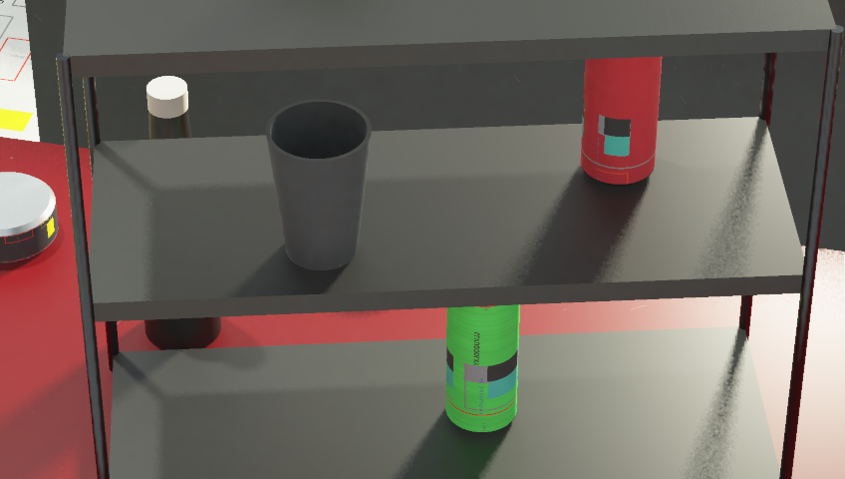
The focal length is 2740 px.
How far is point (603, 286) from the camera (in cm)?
186.1
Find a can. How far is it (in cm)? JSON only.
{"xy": [482, 366], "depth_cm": 199.2}
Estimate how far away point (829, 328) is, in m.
2.159
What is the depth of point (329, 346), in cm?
211.5
